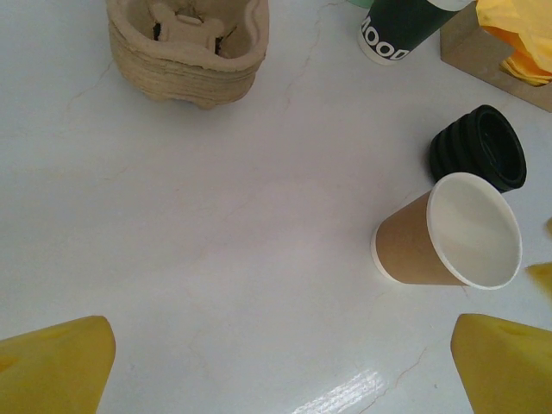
Input: What's the length of the vector from the surface at (335,65) to the brown cup located at (448,234)?
Output: 21.3 cm
Input: What's the length of the vector from the surface at (370,395) to the surface at (495,86)?
Output: 43.5 cm
Input: What's the length of the vector from the surface at (523,112) to the surface at (416,90)?
Output: 18.8 cm
Input: What's the length of the vector from the surface at (198,365) to the surface at (97,344)?
Output: 17.1 cm
